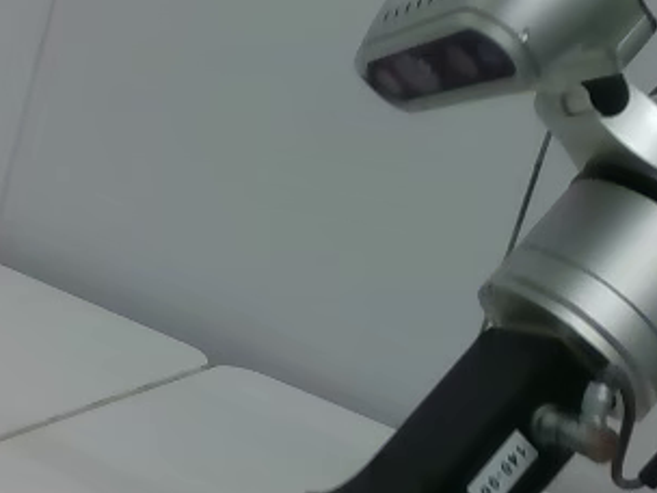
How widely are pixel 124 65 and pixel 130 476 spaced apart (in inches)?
14.41

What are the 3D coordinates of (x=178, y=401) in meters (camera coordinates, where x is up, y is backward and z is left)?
(-0.094, -0.798, 0.091)

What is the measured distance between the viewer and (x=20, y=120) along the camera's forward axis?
95.5cm

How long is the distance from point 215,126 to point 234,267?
0.100 metres

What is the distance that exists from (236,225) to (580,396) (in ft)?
1.738

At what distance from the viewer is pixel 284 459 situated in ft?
2.481

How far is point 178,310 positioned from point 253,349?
0.063 metres

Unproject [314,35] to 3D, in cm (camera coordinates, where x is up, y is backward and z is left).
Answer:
(14.3, -89.0, 0.9)

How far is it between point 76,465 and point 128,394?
126 millimetres

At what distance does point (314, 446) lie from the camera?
0.793 m

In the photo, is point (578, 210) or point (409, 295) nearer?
point (578, 210)

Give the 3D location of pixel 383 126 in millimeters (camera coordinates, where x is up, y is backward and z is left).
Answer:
(81, -885, -37)

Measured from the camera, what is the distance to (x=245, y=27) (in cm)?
90.3

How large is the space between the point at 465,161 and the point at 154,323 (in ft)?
0.829

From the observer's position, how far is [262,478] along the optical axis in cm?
71.5

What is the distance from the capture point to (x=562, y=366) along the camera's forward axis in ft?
1.351

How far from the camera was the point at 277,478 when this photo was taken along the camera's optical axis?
0.722m

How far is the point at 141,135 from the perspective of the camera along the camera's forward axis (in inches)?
36.66

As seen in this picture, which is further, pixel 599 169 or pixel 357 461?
pixel 357 461

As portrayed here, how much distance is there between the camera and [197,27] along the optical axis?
0.912 meters

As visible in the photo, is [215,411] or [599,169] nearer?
[599,169]
